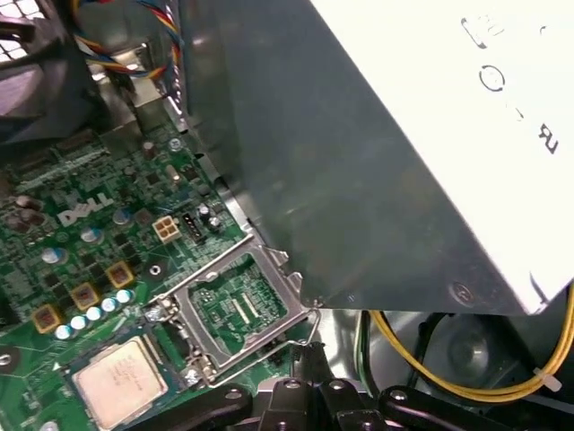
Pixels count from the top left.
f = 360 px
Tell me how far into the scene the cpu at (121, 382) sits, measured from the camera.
16.5 cm
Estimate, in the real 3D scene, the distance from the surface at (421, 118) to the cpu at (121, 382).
17.1 cm
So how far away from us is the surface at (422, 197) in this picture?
7.2 cm
